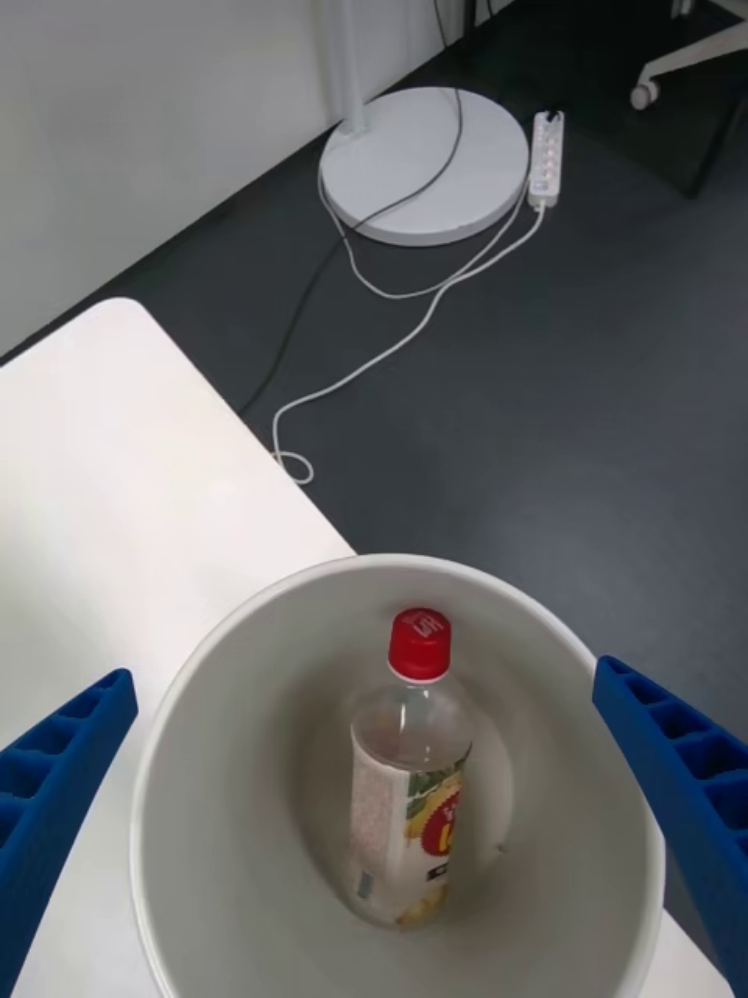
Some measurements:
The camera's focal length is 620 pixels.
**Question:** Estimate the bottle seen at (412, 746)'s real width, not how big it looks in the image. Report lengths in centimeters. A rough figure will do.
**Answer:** roughly 6 centimeters

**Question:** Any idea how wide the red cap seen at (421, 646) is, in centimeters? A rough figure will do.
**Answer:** roughly 3 centimeters

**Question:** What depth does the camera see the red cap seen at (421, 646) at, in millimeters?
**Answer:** roughly 306 millimeters

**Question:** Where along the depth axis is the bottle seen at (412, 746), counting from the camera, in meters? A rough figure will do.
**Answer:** roughly 0.32 meters

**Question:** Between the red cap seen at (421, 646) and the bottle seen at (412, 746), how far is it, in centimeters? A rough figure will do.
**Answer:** roughly 6 centimeters

